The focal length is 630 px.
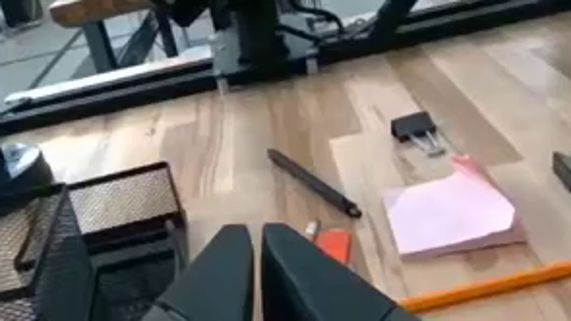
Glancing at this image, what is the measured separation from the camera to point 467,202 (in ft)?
1.41

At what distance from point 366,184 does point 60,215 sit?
0.23 metres

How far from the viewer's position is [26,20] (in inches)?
193.08

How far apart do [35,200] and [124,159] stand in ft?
0.87

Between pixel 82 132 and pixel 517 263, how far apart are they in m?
0.52

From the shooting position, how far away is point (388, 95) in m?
0.62

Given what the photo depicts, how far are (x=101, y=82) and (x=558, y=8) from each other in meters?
0.56

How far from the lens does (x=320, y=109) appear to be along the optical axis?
62.9cm

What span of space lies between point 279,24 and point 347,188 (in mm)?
335

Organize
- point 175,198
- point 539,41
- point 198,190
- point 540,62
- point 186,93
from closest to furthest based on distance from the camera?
point 175,198 → point 198,190 → point 540,62 → point 539,41 → point 186,93

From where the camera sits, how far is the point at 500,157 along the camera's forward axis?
0.48 m

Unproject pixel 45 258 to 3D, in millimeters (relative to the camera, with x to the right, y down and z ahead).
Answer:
(-118, 48, 296)

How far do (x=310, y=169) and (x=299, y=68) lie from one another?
240mm

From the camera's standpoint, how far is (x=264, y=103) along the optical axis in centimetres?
67.7

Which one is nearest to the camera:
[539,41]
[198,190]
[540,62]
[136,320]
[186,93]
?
[136,320]

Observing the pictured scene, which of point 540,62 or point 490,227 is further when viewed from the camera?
point 540,62

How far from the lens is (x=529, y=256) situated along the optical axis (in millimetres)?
375

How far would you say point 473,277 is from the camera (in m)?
0.37

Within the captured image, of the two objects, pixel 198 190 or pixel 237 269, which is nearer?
pixel 237 269

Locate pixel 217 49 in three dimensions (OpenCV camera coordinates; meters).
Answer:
(-0.091, -0.146, 0.815)

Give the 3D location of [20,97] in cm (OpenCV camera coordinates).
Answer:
(-37.7, -8.9, 85.0)

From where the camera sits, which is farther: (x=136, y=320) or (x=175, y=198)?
(x=175, y=198)

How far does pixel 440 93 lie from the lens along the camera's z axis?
1.984 feet
